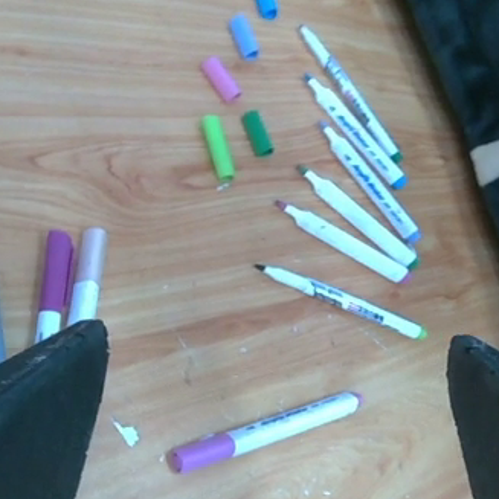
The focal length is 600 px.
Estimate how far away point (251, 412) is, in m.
0.327
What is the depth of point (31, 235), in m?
0.296
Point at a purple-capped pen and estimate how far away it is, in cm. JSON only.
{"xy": [60, 243], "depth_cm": 29.2}
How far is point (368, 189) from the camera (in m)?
0.435
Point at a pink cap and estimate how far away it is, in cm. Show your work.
Position in the image: (223, 83)
Edge pixels: (208, 60), (234, 99)
Size in pixels = √((234 − 208)² + (99 − 60)²) = 47 px
Real size ≈ 3.1 cm
Distance = focal length × real size / size in pixels = 600 × 3.1 / 47 = 39.6 cm
